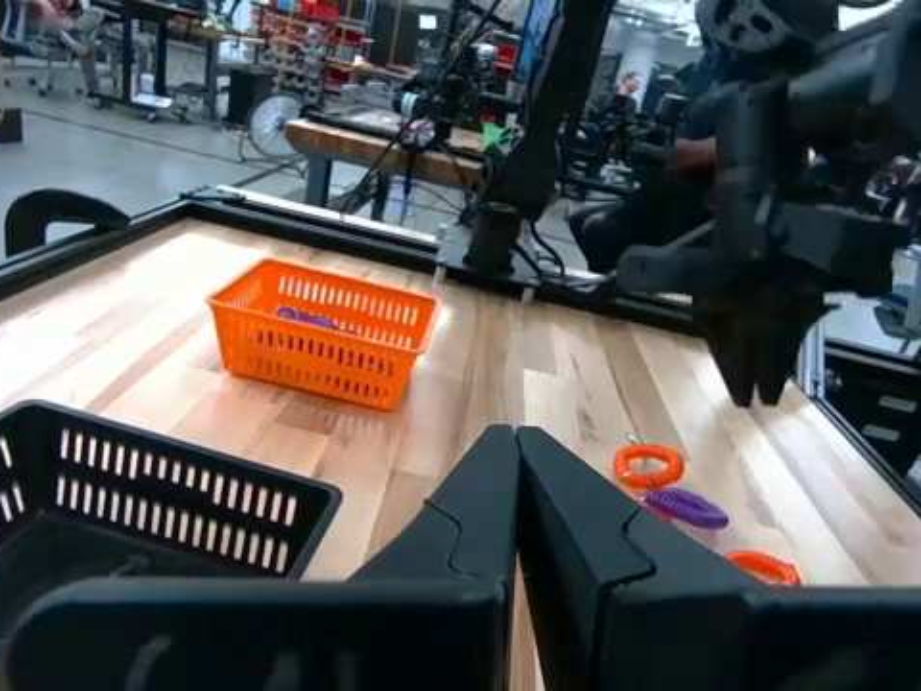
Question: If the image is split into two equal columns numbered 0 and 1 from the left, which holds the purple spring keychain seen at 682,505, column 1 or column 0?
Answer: column 1

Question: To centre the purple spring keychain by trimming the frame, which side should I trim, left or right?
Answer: left

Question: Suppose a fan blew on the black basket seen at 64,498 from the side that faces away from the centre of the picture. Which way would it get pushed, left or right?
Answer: right

